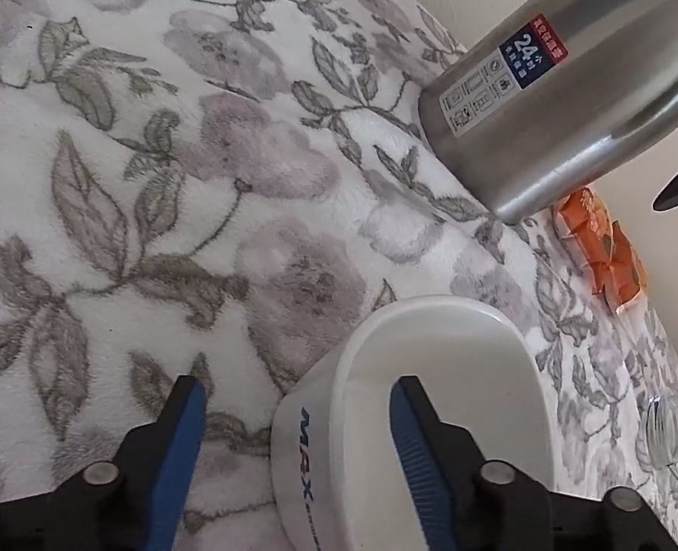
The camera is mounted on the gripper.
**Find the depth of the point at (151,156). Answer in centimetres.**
Its depth is about 16.8 cm.

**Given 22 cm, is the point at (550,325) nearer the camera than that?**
nope

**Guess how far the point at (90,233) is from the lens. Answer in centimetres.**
It's 14.6 cm away.

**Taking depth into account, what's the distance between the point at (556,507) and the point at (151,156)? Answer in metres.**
Somewhere around 0.179 m.

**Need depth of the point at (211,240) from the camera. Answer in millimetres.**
175 mm, roughly.

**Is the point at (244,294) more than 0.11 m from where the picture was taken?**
yep

